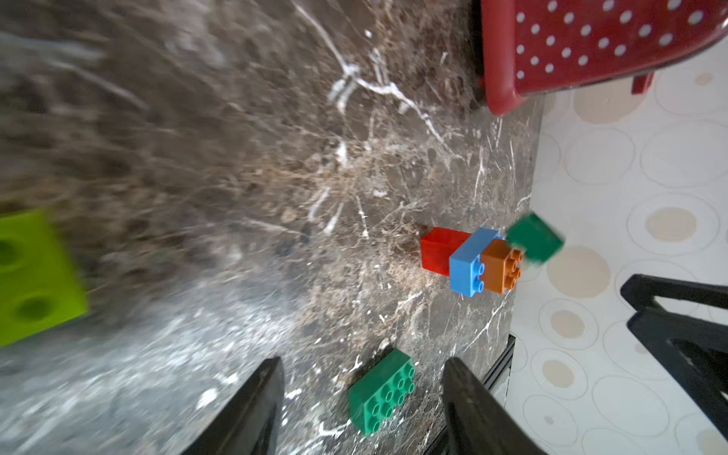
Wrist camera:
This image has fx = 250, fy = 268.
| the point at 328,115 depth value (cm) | 16 |
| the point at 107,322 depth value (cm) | 10 |
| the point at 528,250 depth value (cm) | 21 |
